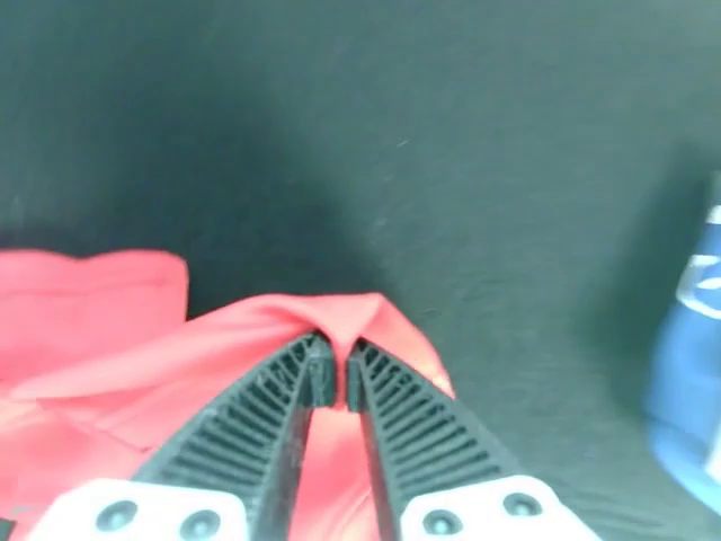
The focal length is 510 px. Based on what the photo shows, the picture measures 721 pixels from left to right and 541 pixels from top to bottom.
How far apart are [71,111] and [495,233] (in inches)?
8.47

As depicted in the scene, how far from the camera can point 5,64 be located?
0.251m

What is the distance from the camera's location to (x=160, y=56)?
24.6 centimetres

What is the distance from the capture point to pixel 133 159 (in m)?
0.250

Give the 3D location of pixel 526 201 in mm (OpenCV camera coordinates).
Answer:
(73, -33, 242)

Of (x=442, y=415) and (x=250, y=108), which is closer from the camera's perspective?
(x=442, y=415)

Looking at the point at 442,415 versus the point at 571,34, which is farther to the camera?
the point at 571,34

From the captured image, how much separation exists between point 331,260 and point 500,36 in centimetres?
13.2

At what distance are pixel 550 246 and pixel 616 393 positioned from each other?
3.03 inches

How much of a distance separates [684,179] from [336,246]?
0.546ft

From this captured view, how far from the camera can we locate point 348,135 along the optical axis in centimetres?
24.4

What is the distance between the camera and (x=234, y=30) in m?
0.243

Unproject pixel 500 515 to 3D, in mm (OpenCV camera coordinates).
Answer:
(19, 36, 75)

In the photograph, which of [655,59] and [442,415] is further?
[655,59]

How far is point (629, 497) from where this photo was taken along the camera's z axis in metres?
0.243

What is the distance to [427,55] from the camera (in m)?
0.240

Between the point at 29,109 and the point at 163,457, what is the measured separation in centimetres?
24.0

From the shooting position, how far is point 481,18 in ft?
0.783

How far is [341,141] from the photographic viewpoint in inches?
9.63

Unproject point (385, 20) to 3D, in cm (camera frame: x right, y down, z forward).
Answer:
(0.6, -11.7, 24.0)

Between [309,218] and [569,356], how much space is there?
0.464 ft
